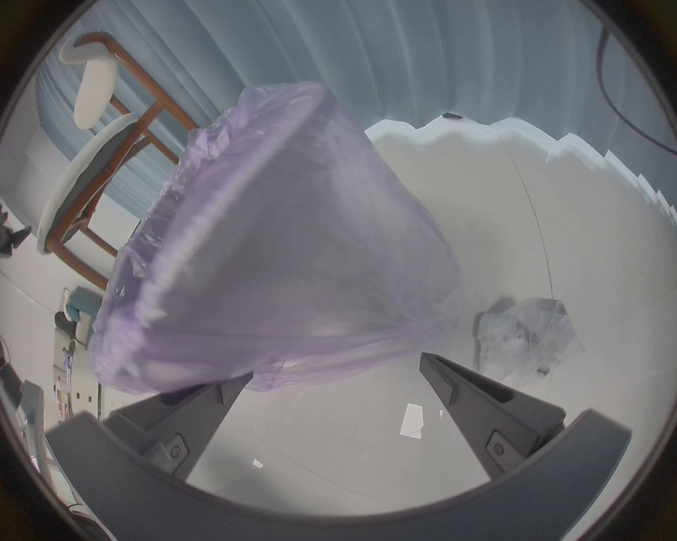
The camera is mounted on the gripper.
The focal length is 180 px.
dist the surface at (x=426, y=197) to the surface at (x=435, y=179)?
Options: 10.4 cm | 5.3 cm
5.3 cm
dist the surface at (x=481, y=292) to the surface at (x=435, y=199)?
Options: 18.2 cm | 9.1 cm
18.2 cm
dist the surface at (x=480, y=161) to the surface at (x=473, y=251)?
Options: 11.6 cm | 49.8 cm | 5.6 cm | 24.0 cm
24.0 cm
